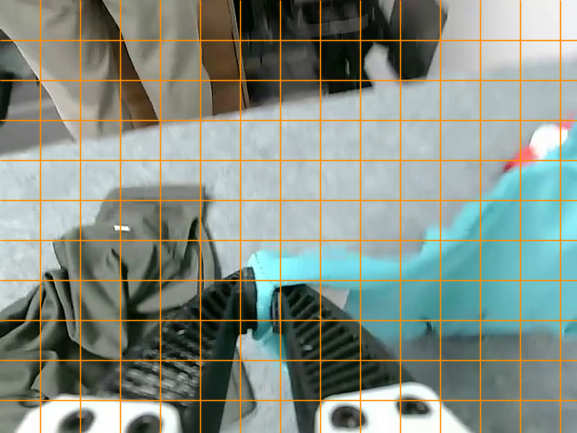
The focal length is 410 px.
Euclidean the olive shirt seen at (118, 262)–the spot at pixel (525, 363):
14.9 in.
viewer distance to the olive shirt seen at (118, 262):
15.2 in.
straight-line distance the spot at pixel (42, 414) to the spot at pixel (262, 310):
2.5 in.
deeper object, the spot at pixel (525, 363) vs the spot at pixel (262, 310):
The spot at pixel (525, 363).
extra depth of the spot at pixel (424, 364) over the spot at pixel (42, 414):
11.8 in.
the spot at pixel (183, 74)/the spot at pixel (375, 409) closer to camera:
The spot at pixel (375, 409).
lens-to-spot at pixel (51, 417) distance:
2.7 in.
